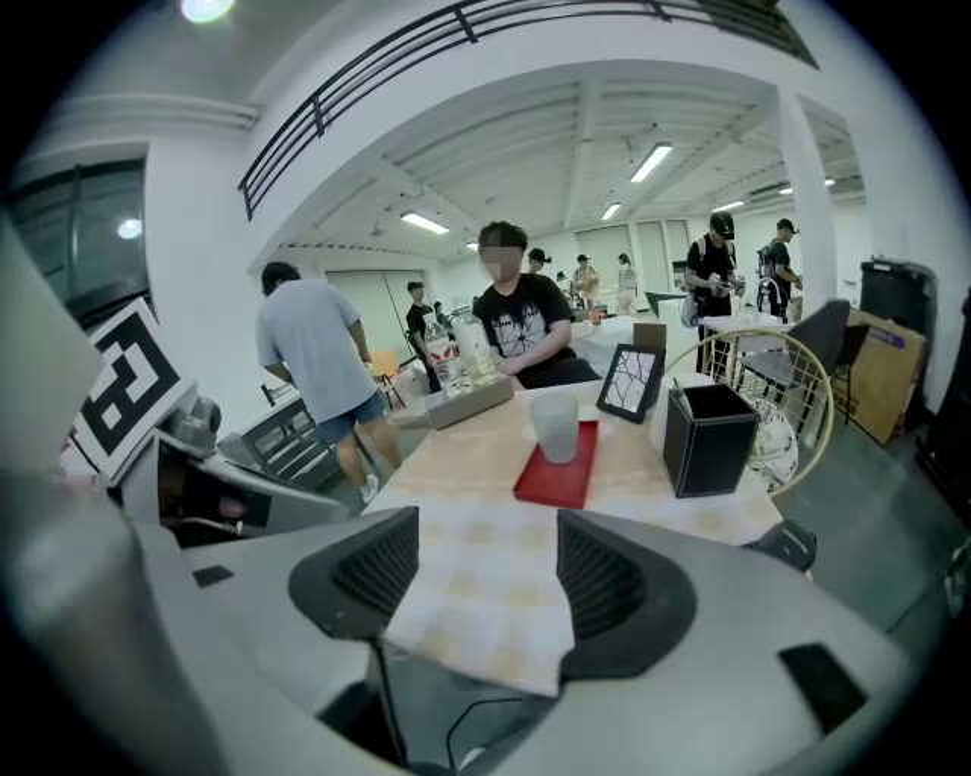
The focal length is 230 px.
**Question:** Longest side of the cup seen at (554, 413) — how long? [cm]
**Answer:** I make the cup seen at (554, 413) about 11 cm.

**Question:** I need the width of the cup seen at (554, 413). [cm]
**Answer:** 6 cm, roughly.

